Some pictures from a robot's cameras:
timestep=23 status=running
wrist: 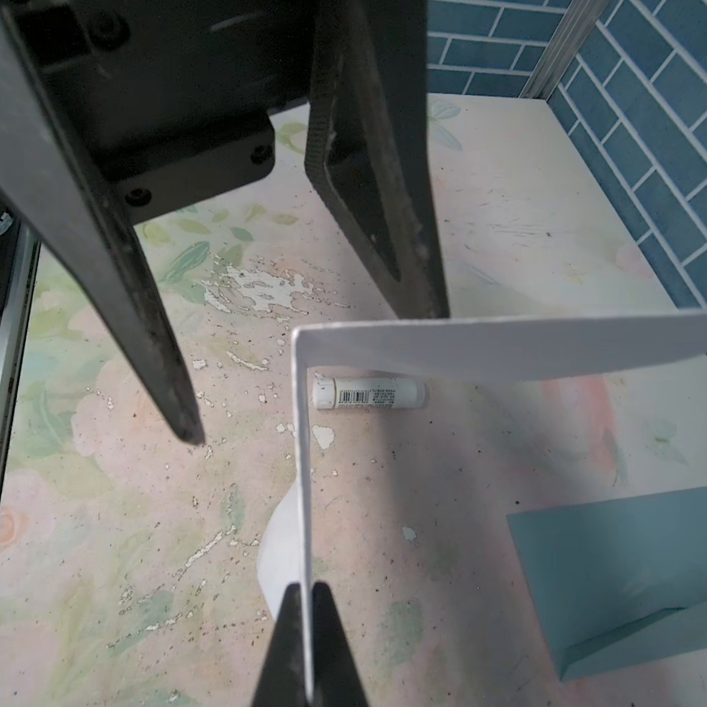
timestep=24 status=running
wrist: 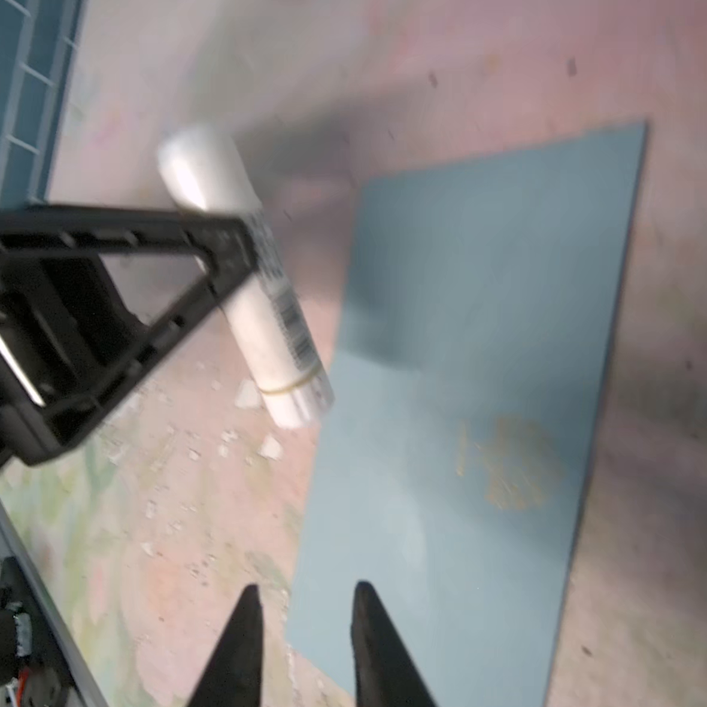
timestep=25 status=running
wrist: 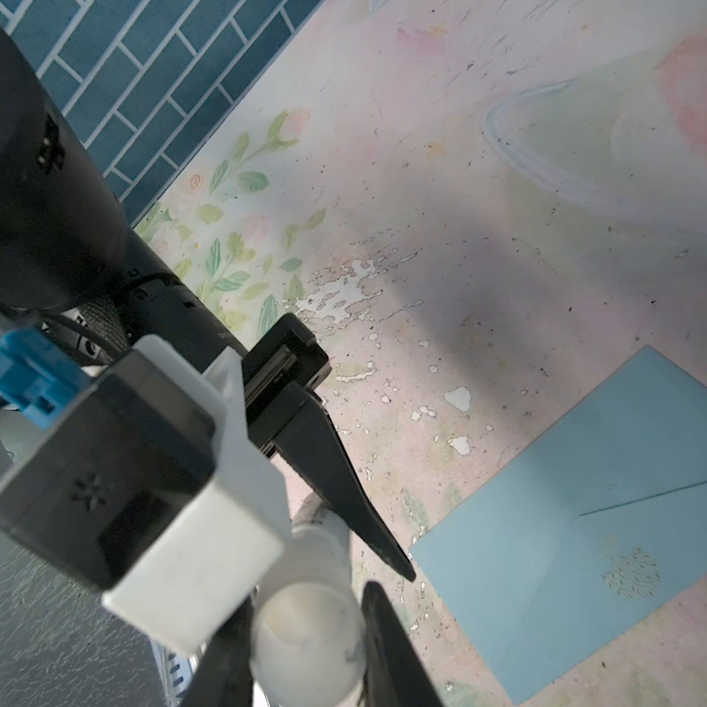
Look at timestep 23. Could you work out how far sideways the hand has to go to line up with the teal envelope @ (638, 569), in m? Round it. Roughly 0.29 metres to the right.
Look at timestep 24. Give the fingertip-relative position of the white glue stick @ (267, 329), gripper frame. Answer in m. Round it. 0.01 metres to the left, 0.04 metres up and 0.06 metres forward in the gripper frame.
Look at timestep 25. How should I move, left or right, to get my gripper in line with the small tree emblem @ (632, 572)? Right!
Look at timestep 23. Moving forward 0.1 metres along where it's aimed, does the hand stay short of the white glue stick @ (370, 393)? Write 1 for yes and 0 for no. 1
